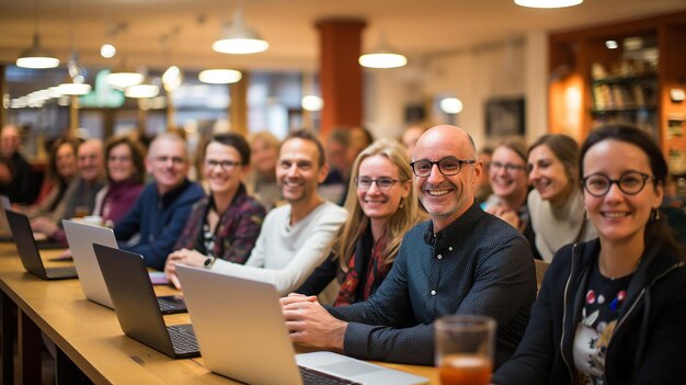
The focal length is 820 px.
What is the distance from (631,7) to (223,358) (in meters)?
8.14

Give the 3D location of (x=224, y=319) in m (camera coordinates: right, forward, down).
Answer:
(-0.26, 1.81, 0.28)

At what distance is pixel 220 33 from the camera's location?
1063cm

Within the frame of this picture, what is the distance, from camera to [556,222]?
3.71m

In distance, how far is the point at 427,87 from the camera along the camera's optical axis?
13992mm

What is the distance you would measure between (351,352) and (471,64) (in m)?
11.0

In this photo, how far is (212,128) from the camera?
1445 centimetres

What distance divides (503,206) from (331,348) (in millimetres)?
2380

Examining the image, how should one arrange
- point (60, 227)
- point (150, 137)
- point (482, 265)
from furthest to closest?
point (150, 137), point (60, 227), point (482, 265)

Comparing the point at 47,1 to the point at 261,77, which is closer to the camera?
the point at 47,1

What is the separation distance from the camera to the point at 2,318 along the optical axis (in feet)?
12.7

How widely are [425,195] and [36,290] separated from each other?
177 cm

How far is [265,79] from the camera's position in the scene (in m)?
15.0

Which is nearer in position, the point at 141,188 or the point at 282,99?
the point at 141,188

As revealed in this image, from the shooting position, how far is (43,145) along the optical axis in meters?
12.8

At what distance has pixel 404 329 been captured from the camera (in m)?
2.04

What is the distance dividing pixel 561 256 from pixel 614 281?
0.54 feet

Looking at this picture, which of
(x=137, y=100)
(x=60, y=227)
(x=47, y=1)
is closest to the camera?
(x=60, y=227)

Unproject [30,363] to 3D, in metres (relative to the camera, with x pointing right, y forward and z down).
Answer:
(-1.25, 3.28, 0.68)

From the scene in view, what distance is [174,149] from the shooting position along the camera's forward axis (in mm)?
4551

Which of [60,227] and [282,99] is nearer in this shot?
[60,227]

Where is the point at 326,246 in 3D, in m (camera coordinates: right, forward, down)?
(-0.06, 3.13, 0.20)

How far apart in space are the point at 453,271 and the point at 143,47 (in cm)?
1124
